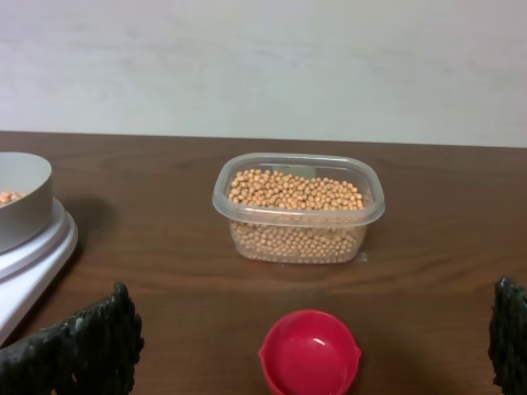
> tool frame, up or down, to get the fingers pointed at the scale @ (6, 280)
down
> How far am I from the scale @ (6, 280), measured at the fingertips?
12.3 in
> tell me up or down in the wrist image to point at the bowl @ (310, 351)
down
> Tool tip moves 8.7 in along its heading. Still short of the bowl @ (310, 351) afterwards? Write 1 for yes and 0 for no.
0
